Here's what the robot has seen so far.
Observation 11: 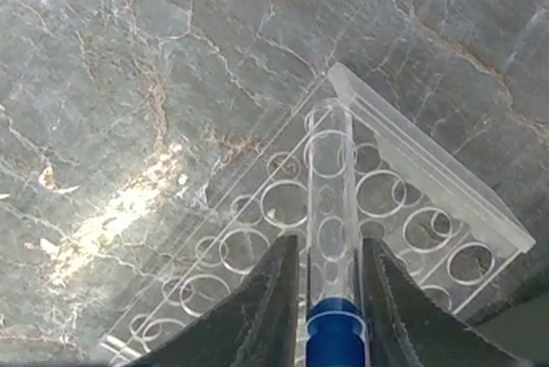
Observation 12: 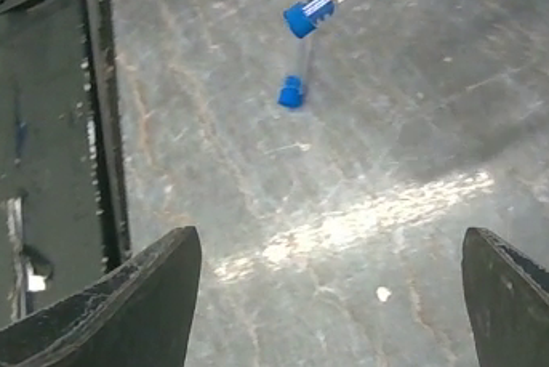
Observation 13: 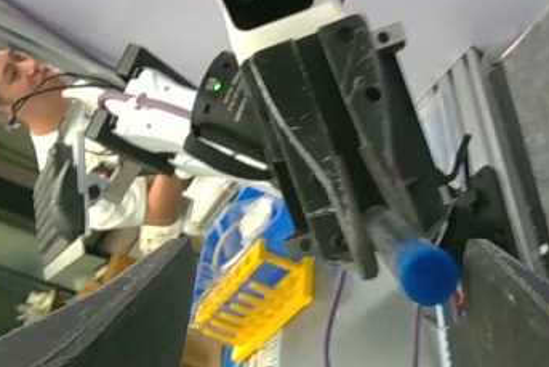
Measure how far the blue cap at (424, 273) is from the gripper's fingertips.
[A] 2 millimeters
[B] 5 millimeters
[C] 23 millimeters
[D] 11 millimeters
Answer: [C]
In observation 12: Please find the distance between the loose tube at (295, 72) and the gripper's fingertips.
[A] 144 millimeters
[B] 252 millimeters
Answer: [B]
